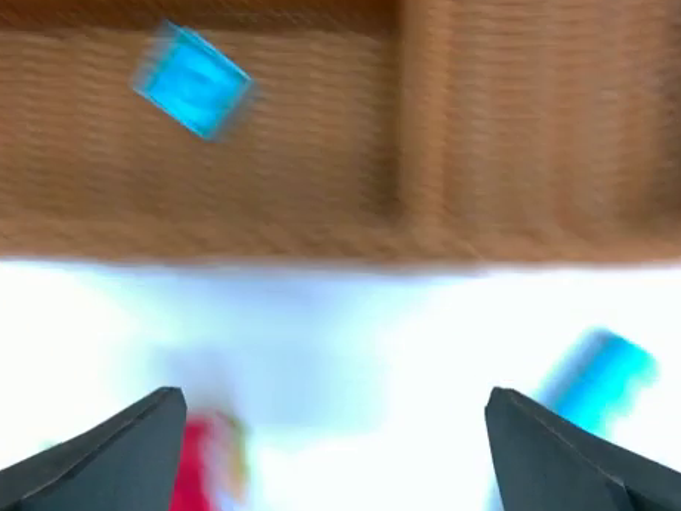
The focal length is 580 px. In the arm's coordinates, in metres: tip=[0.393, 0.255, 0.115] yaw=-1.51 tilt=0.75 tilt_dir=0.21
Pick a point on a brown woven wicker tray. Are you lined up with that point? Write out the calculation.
Brown woven wicker tray: pixel (454, 108)
Spot straight below the gripper: (373, 330)
Offset right in the picture ≈ 0.036 m
Offset up in the picture ≈ 0.098 m
Picture right, in the arm's axes = (cos(yaw), sin(yaw)) = (cos(-1.51), sin(-1.51)) = (0.061, -0.998)
Picture up, in the arm's axes = (-sin(yaw), cos(yaw)) = (0.998, 0.061)
Move = offset right × picture right + offset up × picture up = 0.036 × (0.061, -0.998) + 0.098 × (0.998, 0.061) = (0.100, -0.030) m
New position = tip + move = (0.393, 0.255) + (0.100, -0.030) = (0.493, 0.225) m
Distance to move = √(0.100² + (-0.030)²) = 0.104 m
Lined up (within 0.02 m)? 0.104 ≥ 0.02, so no
